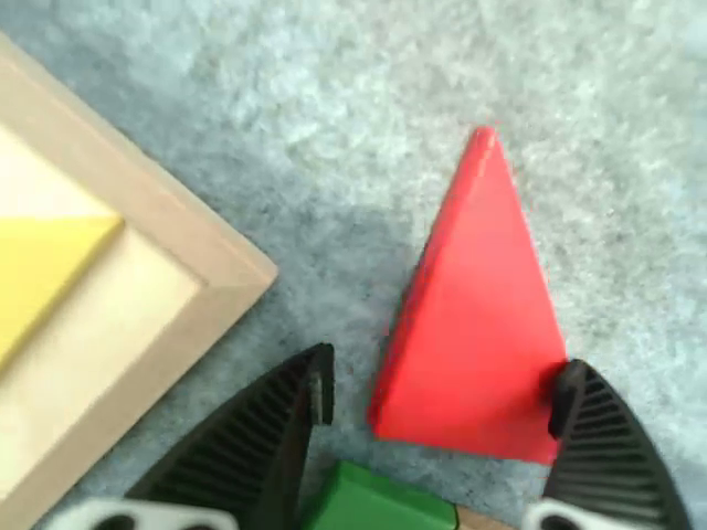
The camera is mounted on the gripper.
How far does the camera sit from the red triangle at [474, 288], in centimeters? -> About 10.6 centimeters.
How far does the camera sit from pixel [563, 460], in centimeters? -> About 8.8 centimeters.
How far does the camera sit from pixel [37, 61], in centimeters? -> About 9.9 centimeters.
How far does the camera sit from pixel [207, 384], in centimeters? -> About 12.6 centimeters.
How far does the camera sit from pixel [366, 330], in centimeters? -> About 12.0 centimeters.
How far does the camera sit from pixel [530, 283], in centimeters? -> About 10.9 centimeters.
